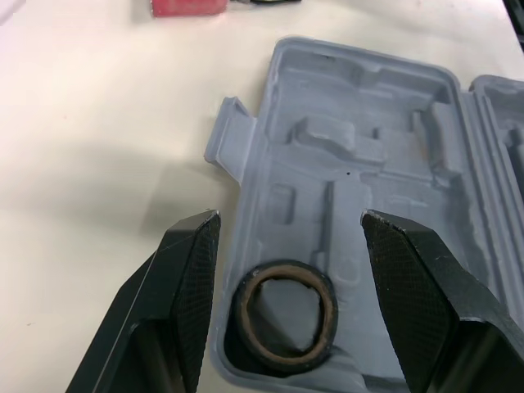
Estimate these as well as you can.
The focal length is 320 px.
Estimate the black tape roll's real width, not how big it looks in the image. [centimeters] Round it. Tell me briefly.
The width of the black tape roll is 4 cm.

